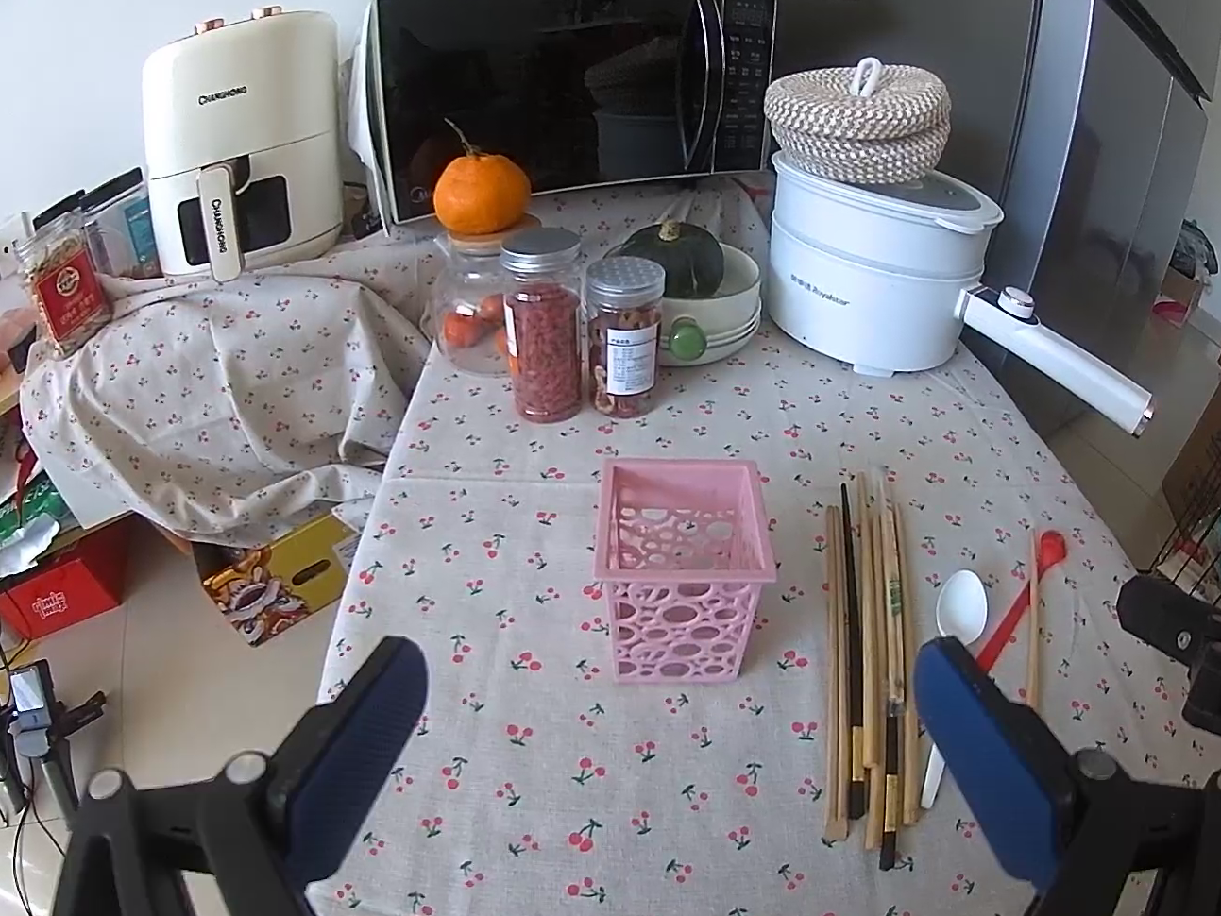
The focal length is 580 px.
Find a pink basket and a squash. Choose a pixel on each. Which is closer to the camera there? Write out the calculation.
Pink basket: at (674, 608), depth ~ 26.3 cm
Squash: at (481, 190), depth ~ 40.7 cm
Compare the depths: 26.3 < 40.7
Closer to the camera: pink basket
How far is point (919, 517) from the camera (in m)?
0.406
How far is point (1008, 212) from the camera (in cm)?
54.6
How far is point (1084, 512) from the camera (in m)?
0.413
